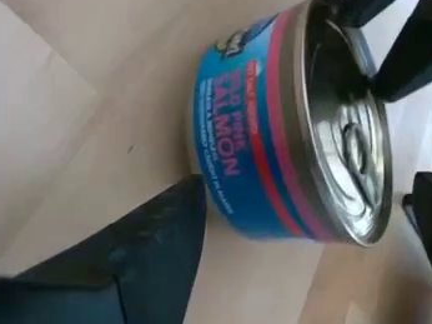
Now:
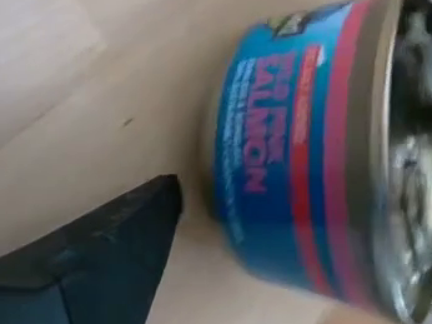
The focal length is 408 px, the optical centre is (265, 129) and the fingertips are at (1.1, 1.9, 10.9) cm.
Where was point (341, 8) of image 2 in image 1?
[267, 25]
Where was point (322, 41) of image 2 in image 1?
[257, 57]
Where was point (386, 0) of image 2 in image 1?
[296, 15]
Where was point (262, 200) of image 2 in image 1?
[239, 180]
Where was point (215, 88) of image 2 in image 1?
[187, 106]
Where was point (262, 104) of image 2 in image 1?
[224, 111]
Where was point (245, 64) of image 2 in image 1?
[205, 83]
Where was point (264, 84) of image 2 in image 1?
[221, 97]
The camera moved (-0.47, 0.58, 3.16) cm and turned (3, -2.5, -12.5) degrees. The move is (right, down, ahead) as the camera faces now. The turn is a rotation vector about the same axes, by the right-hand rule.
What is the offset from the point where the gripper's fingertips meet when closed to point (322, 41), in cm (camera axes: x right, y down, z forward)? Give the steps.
Same point in image 1: (257, 57)
Lens distortion: small
Corrected for the turn = (257, 57) rotated by (-3, 2.5, 12.5) degrees = (288, 81)
Shift in y = 81 - 41 = 40 px
Pixels from centre = 81 - 129 = -48 px
Depth = (focal length * move down - pixels from centre * move ahead) / shift = (408 * 0.58 - (-48) * 3.16) / 40 = (236.64 - (-151.68)) / 40 = 388.32 / 40 = 9.7 cm
Right of the camera = (x - centre x) * depth / focal length = (322 - 265) * 9.7 / 408 = 1.4 cm
Down from the camera = (y - centre y) * depth / focal length = (41 - 129) * 9.7 / 408 = -2.1 cm
Offset = (right, down, depth) - fingertips = (1.4, -2.1, 9.7) - (1.1, 1.9, 10.9) = (0.3, -4.0, -1.2) cm
Between the fingers? no
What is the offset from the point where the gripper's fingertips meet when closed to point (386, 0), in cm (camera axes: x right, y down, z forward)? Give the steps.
Same point in image 1: (296, 15)
Lens distortion: small
Corrected for the turn = (296, 15) rotated by (-3, 2.5, 12.5) degrees = (335, 48)
Shift in x = 335 - 386 = -51 px
Pixels from centre = 335 - 265 = 70 px
Depth = (focal length * move right - pixels from centre * move ahead) / shift = (408 * (-0.47) - 70 * 3.16) / (-51) = (-191.76 - 221.2) / (-51) = -412.96 / (-51) = 8.1 cm
Right of the camera = (x - centre x) * depth / focal length = (386 - 265) * 8.1 / 408 = 2.4 cm
Down from the camera = (y - centre y) * depth / focal length = (0 - 129) * 8.1 / 408 = -2.6 cm
Offset = (right, down, depth) - fingertips = (2.4, -2.6, 8.1) - (1.1, 1.9, 10.9) = (1.3, -4.5, -2.8) cm
Between the fingers? no
